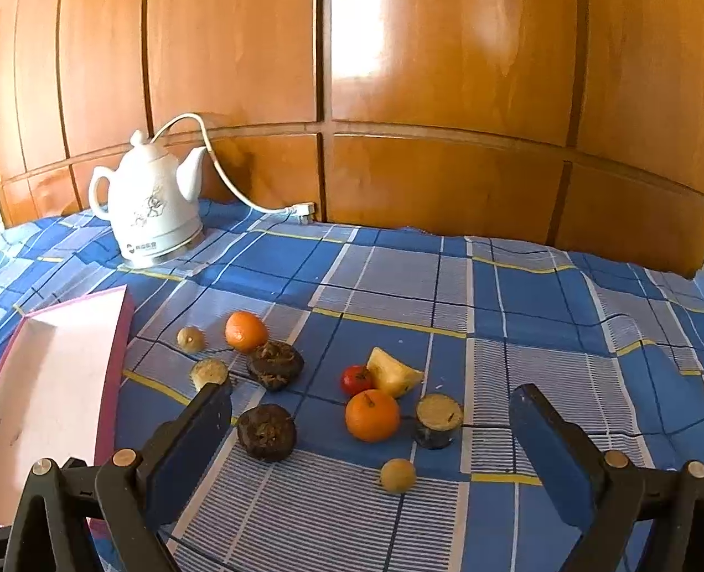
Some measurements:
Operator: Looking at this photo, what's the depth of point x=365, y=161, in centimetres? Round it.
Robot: 51 centimetres.
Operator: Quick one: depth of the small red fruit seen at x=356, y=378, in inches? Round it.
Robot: 10 inches.
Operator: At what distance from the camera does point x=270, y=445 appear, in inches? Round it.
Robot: 8 inches.
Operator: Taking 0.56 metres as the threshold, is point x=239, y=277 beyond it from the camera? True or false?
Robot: False.
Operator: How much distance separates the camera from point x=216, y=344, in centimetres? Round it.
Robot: 32 centimetres.
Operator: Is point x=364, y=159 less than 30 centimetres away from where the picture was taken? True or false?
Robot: False.
